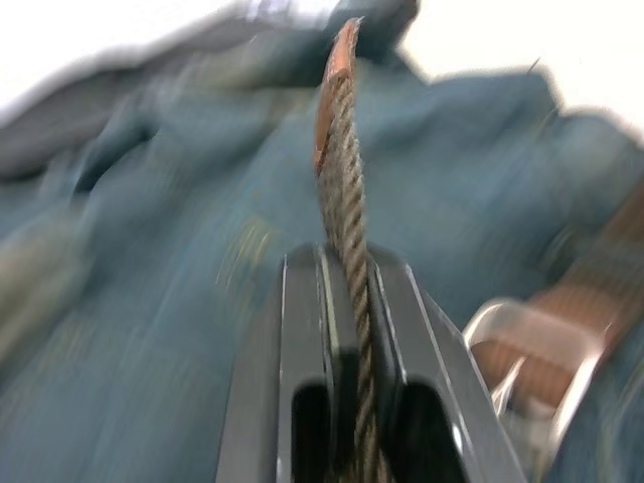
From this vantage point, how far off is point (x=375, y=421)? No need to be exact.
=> About 6 cm.
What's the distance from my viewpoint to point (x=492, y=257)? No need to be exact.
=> About 19 cm.
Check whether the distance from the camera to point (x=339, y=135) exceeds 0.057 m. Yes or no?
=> Yes.
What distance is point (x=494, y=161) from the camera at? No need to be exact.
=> About 24 cm.
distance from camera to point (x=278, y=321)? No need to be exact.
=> About 6 cm.
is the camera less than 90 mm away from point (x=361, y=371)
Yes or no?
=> Yes.
